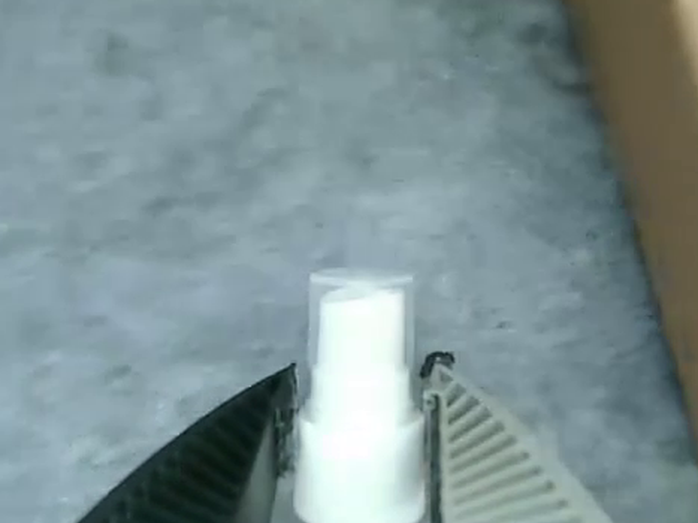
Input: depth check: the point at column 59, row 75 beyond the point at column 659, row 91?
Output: Yep.
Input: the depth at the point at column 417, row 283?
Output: Roughly 0.129 m.
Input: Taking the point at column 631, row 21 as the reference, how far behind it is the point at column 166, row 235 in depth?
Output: Roughly 0.036 m.
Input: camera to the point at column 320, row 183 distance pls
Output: Roughly 0.125 m.
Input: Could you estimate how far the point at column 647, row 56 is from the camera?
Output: Roughly 0.091 m.
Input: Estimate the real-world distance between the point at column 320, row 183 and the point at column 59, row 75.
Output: Roughly 0.051 m.
